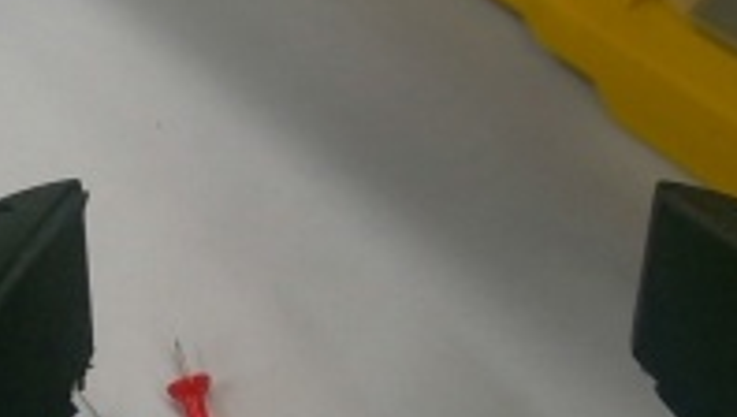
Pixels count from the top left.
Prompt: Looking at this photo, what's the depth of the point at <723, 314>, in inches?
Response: 4 inches

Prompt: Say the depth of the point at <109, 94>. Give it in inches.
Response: 8 inches

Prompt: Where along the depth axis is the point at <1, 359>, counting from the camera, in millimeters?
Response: 71 millimeters

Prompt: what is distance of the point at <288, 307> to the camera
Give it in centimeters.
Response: 18 centimeters

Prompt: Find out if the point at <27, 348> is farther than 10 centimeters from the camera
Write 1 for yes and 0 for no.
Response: 0

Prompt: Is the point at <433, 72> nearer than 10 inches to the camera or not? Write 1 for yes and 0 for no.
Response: 1

